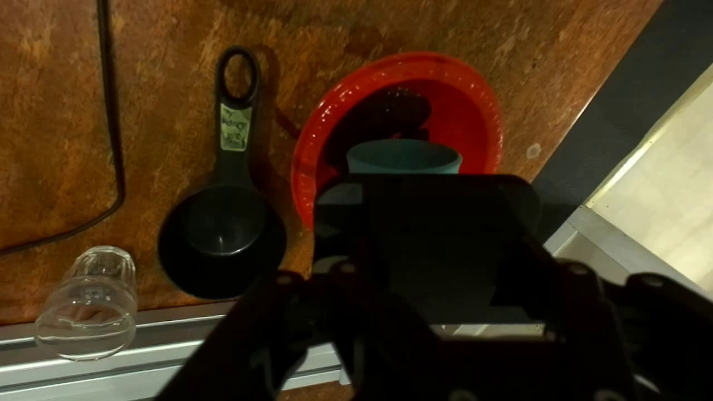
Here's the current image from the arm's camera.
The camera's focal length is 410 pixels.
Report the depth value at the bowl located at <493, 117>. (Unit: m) Roughly 0.268 meters from the viewpoint.
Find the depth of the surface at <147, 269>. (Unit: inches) Its depth is about 11.9 inches.
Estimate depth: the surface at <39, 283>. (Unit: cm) Maybe 28.1 centimeters.
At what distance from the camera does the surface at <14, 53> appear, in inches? Somewhere near 8.3 inches.
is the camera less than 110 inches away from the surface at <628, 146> yep
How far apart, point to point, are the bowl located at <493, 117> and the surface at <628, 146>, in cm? roughly 160.4 centimeters
